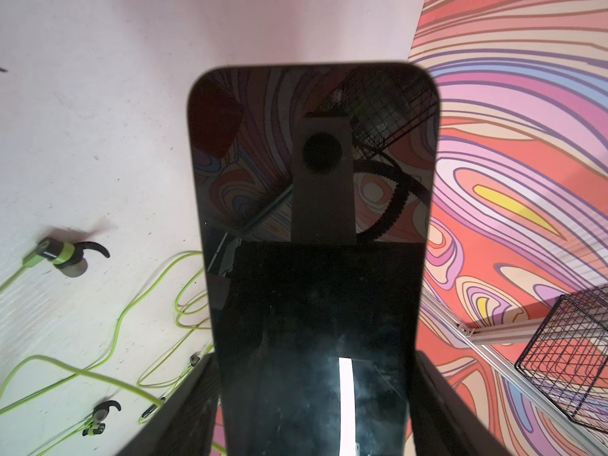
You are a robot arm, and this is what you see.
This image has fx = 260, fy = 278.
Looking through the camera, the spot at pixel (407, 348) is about 9.3 cm away.
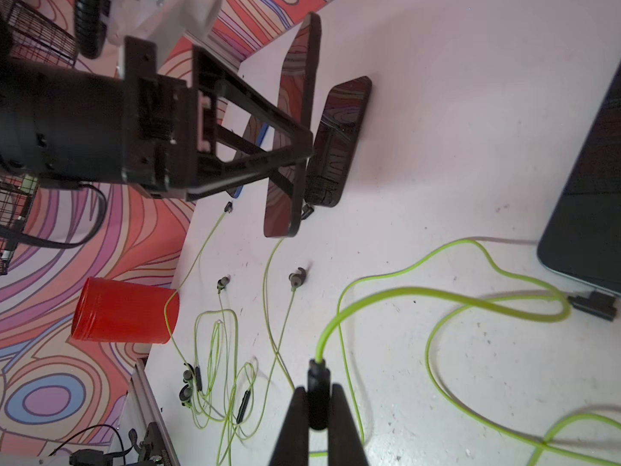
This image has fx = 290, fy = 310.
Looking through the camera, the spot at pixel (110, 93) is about 16.6 cm away.
